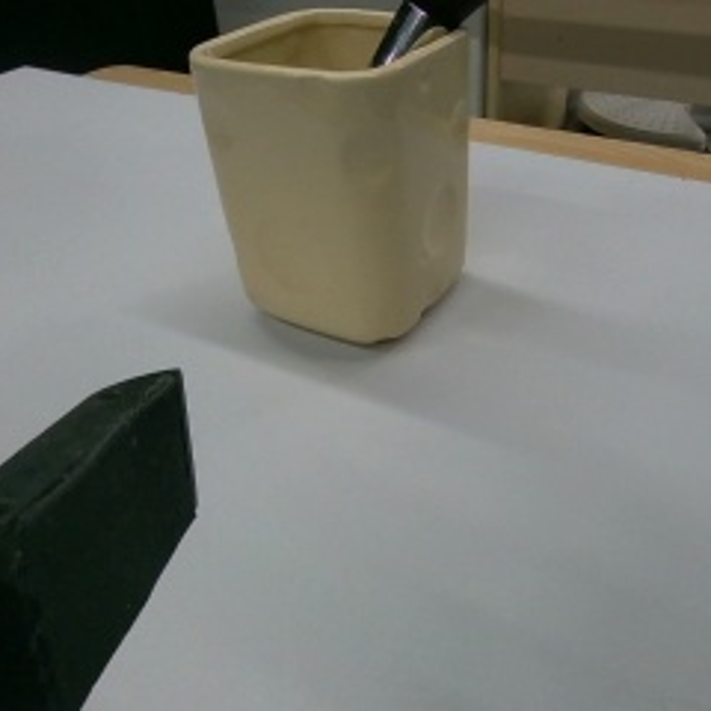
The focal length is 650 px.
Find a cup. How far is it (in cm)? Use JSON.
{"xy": [336, 164], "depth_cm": 20.7}
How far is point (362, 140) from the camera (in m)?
0.20
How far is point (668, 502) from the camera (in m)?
0.20
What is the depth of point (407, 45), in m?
0.23
